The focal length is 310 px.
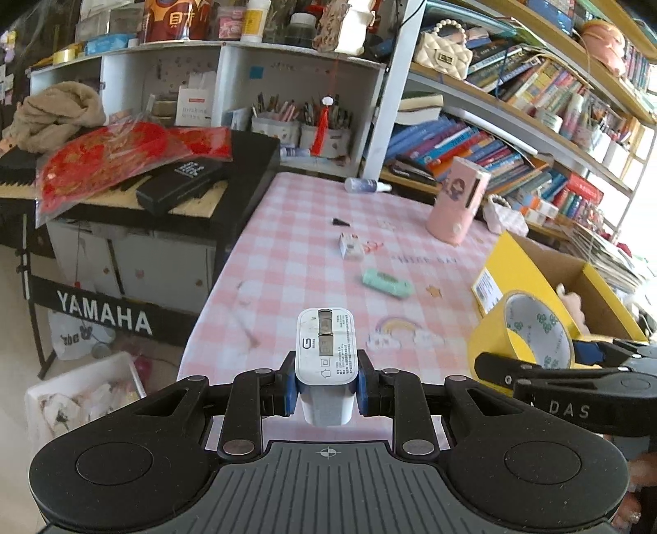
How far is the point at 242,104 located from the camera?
2.515 ft

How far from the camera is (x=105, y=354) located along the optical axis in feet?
2.934

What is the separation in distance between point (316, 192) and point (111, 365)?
2.756ft

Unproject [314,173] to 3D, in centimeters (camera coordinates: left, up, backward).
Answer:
(4.0, 28.1, -75.1)

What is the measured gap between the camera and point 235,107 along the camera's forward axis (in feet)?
2.463

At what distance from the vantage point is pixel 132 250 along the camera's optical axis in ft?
2.953

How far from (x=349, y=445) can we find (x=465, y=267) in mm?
520

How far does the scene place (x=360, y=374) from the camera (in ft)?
0.374

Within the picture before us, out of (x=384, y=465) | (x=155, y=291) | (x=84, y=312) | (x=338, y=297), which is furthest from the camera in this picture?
(x=155, y=291)

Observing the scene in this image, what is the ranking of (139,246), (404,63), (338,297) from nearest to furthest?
(338,297) → (404,63) → (139,246)

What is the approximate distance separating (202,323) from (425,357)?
9.71 inches

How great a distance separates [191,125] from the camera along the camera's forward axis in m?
0.688

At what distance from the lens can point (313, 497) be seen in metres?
0.046

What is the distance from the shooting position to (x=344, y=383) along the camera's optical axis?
113 mm

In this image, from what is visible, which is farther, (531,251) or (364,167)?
(364,167)

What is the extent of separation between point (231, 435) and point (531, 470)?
0.222ft

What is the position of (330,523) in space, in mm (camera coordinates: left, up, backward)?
(0, -40, -40)

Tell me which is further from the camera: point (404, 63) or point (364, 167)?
point (364, 167)

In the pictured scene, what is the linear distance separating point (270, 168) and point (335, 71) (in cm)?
44.0

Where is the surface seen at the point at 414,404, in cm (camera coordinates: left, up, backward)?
(-2.3, -3.4, -7.8)

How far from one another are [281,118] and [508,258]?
2.245 ft

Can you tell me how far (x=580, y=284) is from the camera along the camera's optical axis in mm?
434
